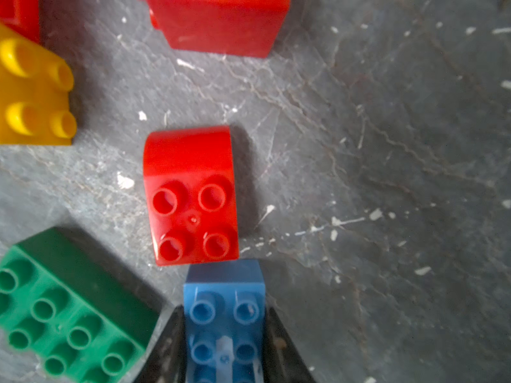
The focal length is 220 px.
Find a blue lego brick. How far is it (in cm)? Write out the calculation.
Location: (225, 286)
Opposite edges: (185, 322), (263, 322)
Size in the image = 263 − 185 = 78 px
Physical size ≈ 3.0 cm
Depth = focal length × physical size ÷ size in the image = 220 × 3.0 ÷ 78 = 8.5 cm
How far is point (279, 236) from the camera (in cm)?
9.9
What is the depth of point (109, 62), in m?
0.086
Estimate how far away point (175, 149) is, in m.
0.077
